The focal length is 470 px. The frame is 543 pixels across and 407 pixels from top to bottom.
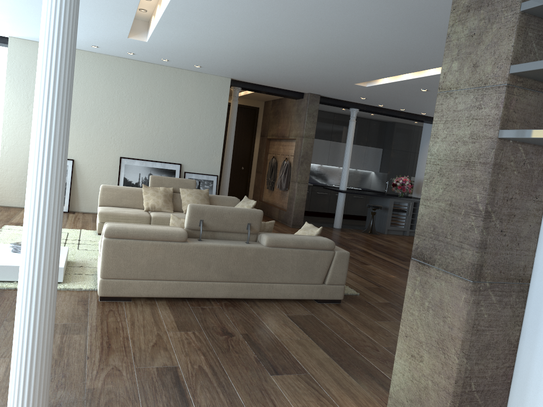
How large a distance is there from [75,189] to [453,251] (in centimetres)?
790

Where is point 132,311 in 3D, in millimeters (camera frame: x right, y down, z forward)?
(-1226, 955, 4140)

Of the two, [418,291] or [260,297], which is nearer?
[418,291]

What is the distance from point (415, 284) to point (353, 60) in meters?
4.58

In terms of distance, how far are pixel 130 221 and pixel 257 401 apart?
190 inches

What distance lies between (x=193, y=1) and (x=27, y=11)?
2797mm

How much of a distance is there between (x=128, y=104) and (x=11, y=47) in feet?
7.02

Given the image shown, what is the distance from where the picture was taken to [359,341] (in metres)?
4.14

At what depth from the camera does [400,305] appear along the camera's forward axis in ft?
17.8

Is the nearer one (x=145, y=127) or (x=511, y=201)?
(x=511, y=201)

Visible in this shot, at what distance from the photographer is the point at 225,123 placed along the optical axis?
9.70 m

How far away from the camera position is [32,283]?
7.50ft

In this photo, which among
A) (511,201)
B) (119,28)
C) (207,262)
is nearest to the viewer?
(511,201)

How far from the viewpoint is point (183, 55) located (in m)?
7.91

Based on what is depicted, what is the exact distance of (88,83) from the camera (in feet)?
28.6

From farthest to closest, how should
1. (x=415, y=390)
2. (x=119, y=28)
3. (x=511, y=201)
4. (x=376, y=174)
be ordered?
(x=376, y=174)
(x=119, y=28)
(x=415, y=390)
(x=511, y=201)

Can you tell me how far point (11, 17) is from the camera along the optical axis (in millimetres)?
6726

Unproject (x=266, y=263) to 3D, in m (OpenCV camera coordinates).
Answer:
(-0.05, 0.61, 4.81)

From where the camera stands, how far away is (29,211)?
226cm

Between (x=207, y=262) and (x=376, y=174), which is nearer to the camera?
(x=207, y=262)

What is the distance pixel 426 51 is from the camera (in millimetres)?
5639

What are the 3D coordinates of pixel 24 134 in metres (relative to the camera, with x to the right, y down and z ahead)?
(-4.45, -1.23, 8.46)

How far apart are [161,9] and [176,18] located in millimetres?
223
